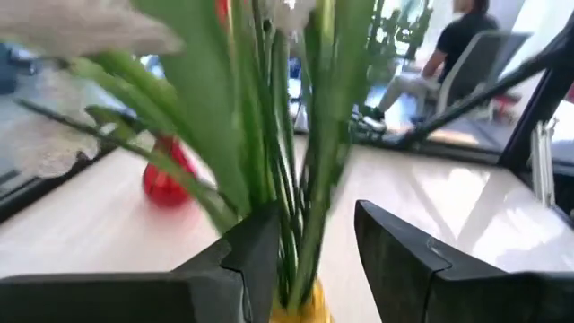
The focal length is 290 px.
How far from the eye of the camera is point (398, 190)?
0.477 m

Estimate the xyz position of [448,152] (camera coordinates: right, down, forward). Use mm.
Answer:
(334, -26, 607)

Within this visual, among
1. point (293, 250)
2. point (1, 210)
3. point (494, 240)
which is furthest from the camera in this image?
point (494, 240)

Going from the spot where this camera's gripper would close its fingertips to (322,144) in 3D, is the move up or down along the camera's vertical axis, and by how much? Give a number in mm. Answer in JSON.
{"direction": "up", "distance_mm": 26}

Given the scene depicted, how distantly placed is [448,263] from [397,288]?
0.64 inches

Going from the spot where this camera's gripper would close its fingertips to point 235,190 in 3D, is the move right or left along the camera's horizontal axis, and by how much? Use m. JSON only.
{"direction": "left", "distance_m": 0.030}

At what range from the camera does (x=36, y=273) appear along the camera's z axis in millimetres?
270

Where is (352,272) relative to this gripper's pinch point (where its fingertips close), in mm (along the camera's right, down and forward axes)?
(58, 100, 210)

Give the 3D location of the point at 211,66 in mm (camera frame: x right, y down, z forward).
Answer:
(-24, -30, 90)

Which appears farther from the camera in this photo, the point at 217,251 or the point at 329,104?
the point at 329,104

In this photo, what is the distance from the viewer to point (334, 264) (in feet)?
1.067

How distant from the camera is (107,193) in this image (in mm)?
381

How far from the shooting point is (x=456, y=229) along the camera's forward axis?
16.05 inches

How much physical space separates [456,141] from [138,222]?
0.656 metres

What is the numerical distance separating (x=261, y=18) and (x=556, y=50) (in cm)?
62.3

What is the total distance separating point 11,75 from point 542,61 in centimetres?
393.5

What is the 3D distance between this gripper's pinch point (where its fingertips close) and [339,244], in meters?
0.262

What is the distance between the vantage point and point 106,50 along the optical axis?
0.081m

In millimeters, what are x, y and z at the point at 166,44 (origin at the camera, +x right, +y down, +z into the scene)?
(-36, -35, 84)

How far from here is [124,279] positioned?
0.036 metres

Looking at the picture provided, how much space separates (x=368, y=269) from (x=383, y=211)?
0.063 feet

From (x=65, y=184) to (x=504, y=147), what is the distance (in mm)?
830

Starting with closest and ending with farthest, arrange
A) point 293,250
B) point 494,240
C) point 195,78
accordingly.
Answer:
point 195,78
point 293,250
point 494,240

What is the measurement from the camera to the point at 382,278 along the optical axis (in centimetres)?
8.1

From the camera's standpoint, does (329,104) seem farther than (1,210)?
No

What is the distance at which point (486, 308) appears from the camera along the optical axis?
4.4 centimetres

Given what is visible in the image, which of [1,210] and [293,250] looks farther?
[1,210]
